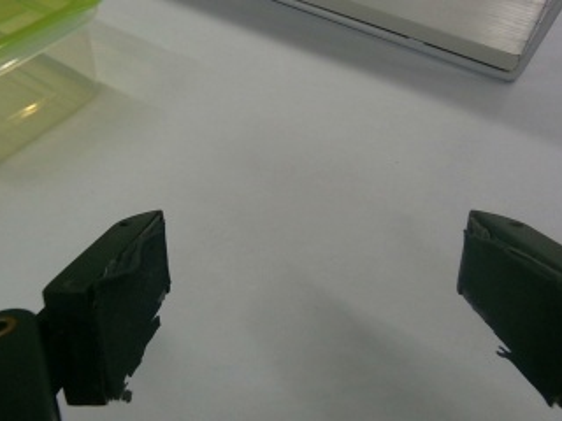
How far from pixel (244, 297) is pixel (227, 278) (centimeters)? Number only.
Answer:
1.0
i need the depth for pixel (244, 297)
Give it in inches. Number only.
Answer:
5.5
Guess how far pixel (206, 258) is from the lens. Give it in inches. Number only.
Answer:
5.8
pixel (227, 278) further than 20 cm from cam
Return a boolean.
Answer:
false
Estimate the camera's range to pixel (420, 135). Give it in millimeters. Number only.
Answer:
189
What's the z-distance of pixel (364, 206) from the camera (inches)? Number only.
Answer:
6.4
